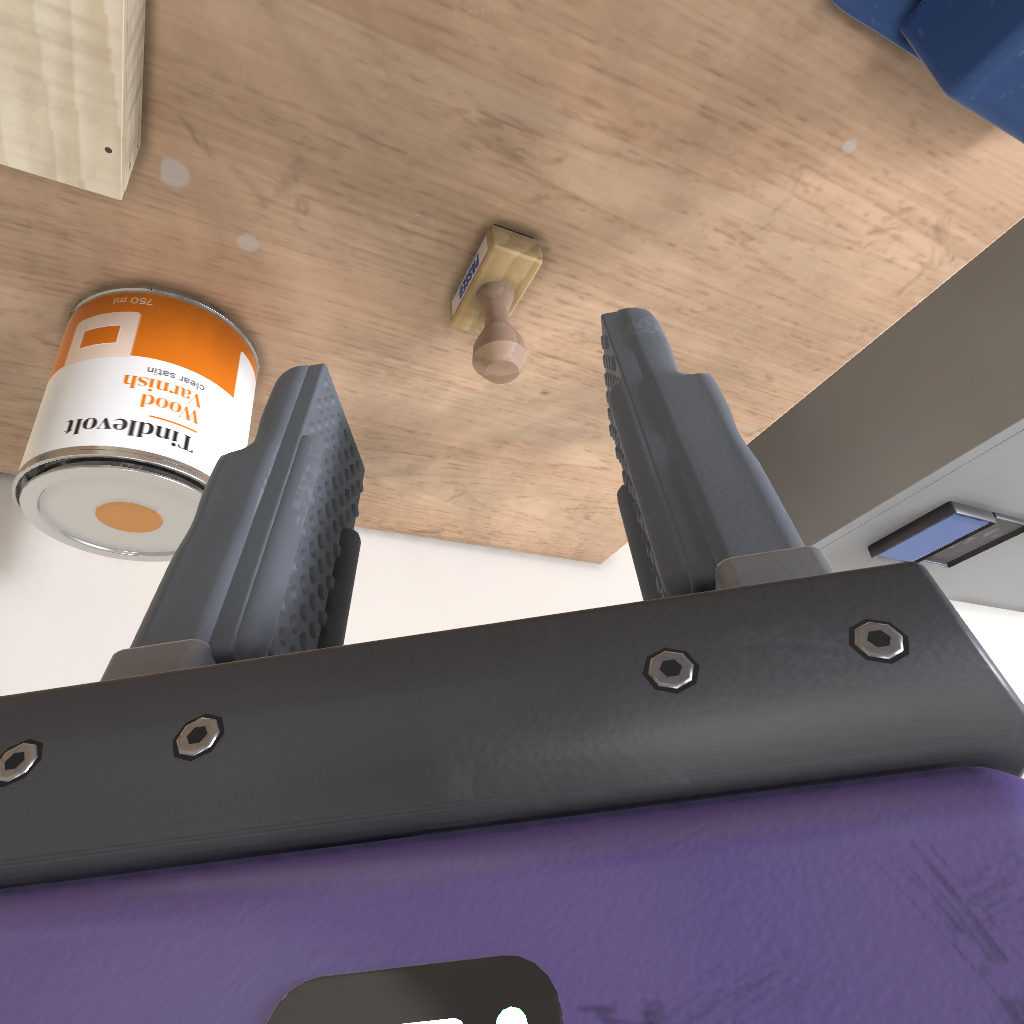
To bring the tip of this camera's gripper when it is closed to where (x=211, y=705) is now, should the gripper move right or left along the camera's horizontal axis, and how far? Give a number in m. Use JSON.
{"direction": "left", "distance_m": 0.021}

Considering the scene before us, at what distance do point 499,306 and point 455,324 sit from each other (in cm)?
3.9

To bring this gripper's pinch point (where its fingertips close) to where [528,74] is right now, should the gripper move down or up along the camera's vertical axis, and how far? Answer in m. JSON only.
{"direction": "up", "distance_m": 0.169}

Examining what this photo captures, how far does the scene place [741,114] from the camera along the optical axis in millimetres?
337

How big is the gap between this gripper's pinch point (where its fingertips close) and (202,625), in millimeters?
80

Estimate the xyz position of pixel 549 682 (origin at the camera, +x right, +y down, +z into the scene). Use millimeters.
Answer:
(3, 15, 63)

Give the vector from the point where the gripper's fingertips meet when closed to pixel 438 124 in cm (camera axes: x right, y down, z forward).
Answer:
(-2.6, -15.6, 17.8)

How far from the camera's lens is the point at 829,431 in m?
0.821

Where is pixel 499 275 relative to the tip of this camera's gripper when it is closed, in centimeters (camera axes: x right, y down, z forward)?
(0.1, -10.3, 23.0)

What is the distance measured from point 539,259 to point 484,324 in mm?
45

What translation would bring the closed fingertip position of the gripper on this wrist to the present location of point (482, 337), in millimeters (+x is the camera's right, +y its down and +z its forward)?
(-7, -65, 212)

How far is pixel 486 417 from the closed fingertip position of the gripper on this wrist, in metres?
0.371

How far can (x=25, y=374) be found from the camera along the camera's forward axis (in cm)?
44.6

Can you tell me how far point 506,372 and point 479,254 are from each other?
71mm

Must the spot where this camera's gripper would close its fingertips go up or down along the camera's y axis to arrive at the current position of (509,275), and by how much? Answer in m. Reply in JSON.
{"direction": "up", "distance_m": 0.103}

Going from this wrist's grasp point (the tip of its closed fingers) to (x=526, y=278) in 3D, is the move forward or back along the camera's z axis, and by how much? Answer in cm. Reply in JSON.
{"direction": "forward", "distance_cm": 23.3}

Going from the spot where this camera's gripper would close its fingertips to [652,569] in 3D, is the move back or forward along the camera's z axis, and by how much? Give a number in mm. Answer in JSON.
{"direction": "back", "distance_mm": 36}

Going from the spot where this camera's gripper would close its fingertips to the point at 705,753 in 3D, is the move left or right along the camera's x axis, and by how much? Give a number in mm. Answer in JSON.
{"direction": "right", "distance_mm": 23}

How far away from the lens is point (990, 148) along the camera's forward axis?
36.2 centimetres

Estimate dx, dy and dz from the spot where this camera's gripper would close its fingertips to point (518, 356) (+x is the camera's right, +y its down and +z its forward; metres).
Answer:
(0.011, -0.055, 0.210)
